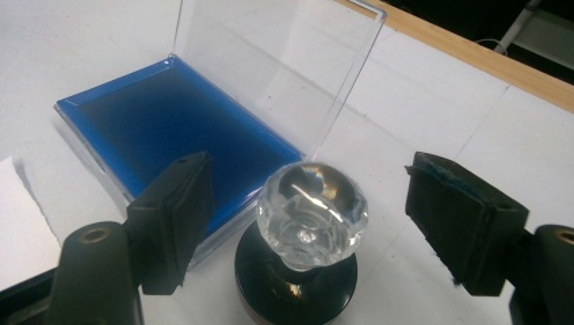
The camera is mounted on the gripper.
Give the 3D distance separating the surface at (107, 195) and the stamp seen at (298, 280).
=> ~0.12 m
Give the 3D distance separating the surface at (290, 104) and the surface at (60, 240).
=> ~0.16 m
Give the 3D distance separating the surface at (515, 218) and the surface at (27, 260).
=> ~0.19 m
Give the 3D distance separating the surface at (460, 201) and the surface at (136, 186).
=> ~0.14 m
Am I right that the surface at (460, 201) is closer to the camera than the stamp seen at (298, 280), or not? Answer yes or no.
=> yes
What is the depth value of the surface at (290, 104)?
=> ~0.22 m
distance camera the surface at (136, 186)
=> ~0.15 m
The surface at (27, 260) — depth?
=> ~0.14 m
